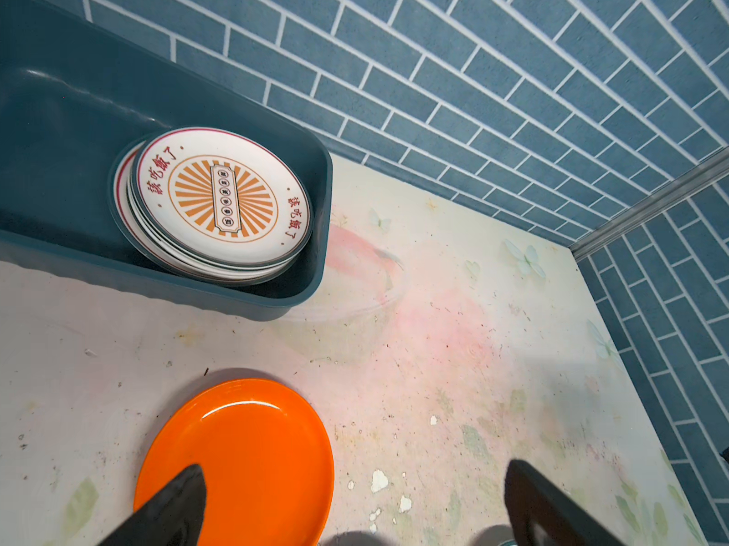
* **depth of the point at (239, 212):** 13 inches.
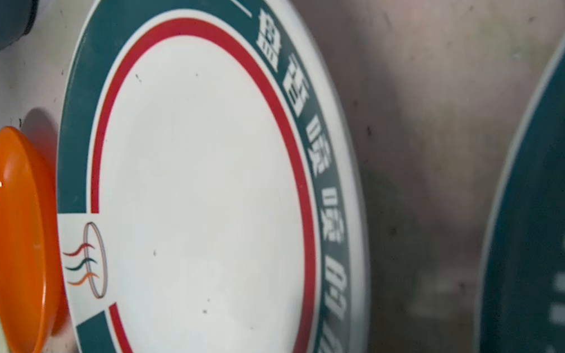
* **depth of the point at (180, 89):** 5 inches.
